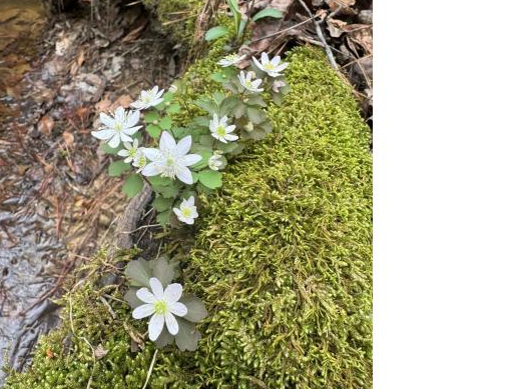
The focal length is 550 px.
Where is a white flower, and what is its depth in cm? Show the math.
Position in the image: (160, 307)
Edges: (155, 277), (157, 338)
Span in pixels = √((157 − 155)² + (338 − 277)²) = 61 px
Real span ≈ 1.8 cm
Distance from the camera = focal length × real span / span in pixels = 550 × 1.8 / 61 = 16.2 cm
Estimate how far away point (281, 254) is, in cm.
17.3
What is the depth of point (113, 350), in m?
0.172
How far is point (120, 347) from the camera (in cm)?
17.2
